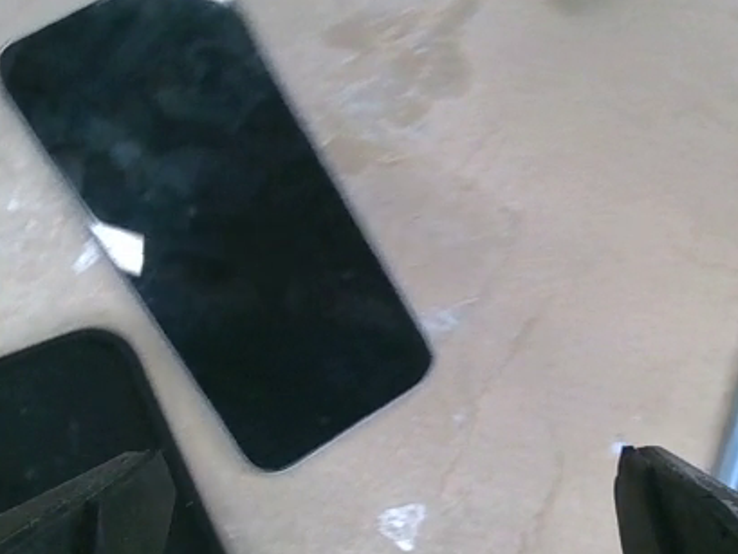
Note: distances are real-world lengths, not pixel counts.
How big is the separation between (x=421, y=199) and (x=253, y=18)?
2.94 inches

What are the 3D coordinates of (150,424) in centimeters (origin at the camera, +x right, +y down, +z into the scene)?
(-6.5, 4.5, 23.6)

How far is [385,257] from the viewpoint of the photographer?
0.255m

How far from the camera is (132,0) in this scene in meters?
0.229

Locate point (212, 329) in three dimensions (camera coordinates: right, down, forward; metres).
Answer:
(-0.046, 0.016, 0.236)

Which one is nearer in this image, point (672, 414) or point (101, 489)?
point (101, 489)

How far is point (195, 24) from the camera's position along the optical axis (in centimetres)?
23.3

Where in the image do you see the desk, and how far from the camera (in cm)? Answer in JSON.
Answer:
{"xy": [525, 129], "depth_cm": 26.2}

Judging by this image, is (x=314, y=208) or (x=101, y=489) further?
(x=314, y=208)

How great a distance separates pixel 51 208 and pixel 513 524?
0.184 metres

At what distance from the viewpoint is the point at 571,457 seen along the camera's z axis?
0.274 meters

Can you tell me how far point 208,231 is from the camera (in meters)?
0.235

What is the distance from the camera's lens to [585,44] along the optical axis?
264 mm

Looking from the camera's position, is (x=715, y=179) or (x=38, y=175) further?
(x=715, y=179)

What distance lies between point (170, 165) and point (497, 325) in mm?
117

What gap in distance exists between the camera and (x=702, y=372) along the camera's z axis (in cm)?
28.2

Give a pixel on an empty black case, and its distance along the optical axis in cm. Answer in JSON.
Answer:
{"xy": [2, 435], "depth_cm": 23.0}

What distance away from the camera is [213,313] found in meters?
0.236
